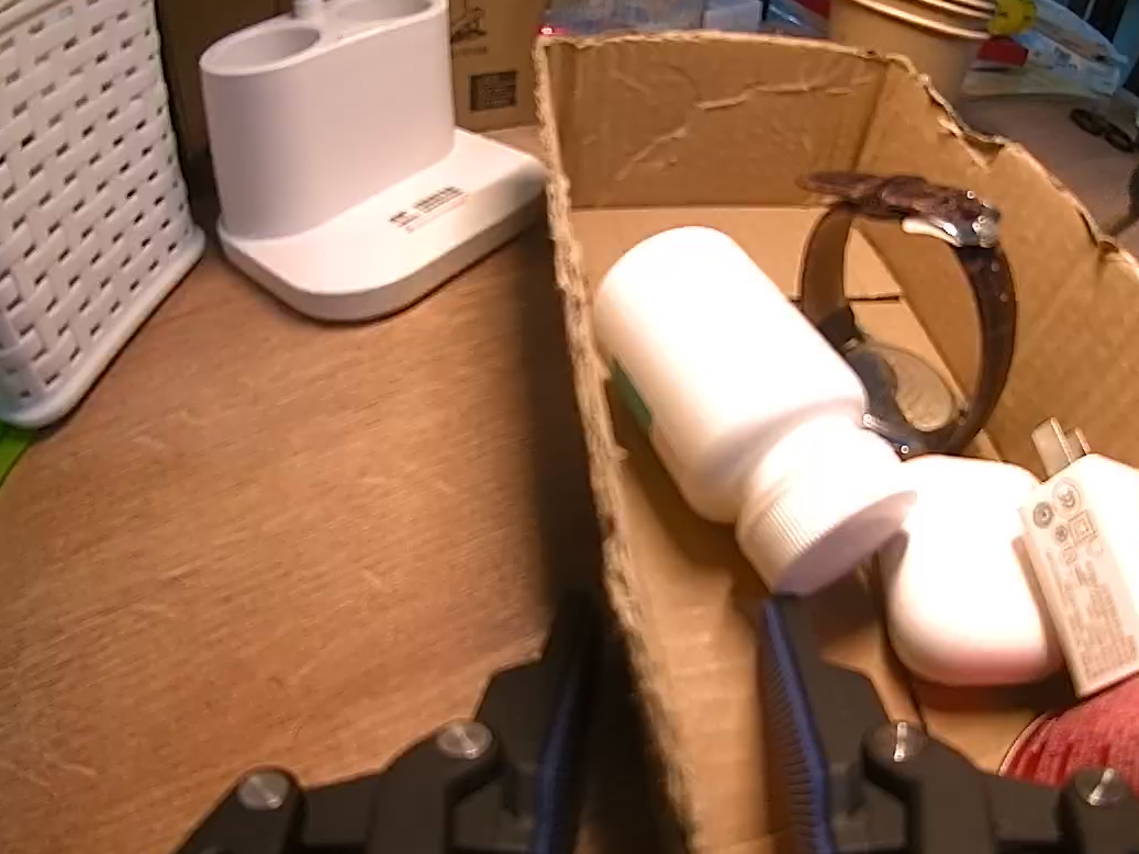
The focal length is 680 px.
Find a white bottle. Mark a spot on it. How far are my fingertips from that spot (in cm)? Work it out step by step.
Where the fingertips would meet: pixel (669, 623), depth ~ 13.1 cm
White bottle: pixel (735, 390), depth ~ 12.0 cm
Ahead = object depth - fingertip depth = 12.0 - 13.1 = -1.1 cm
Right of the fingertips ~ 1.2 cm
Down from the fingertips ~ -4.5 cm
Total distance = sqrt(ahead**2 + right**2 + down**2) = sqrt((-1.1)**2 + 1.2**2 + (-4.5)**2) = 4.8 cm
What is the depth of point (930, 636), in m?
0.12
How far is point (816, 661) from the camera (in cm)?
9.6
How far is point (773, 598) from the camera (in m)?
0.12
